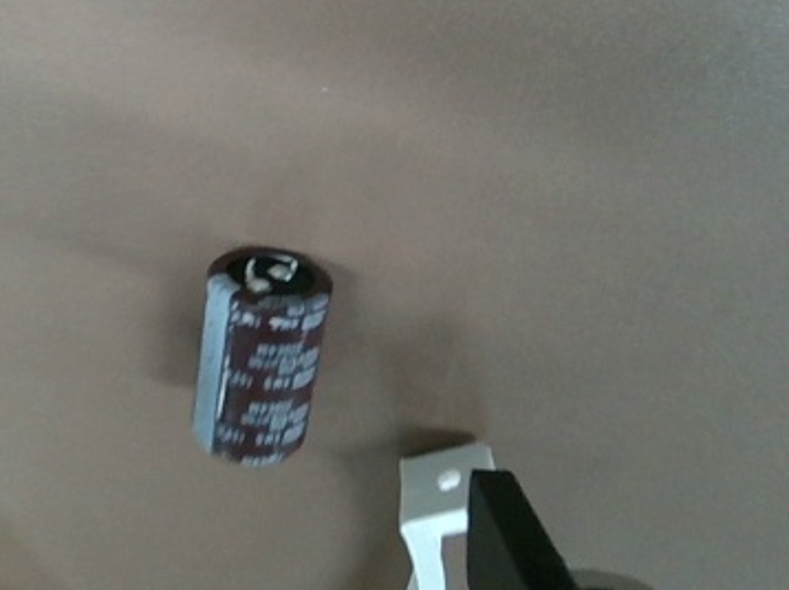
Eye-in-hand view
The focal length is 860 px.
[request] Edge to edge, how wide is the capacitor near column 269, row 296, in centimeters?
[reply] about 2.7 cm
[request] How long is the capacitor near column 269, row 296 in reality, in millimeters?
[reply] about 53 mm
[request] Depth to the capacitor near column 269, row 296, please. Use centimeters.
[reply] about 19.8 cm
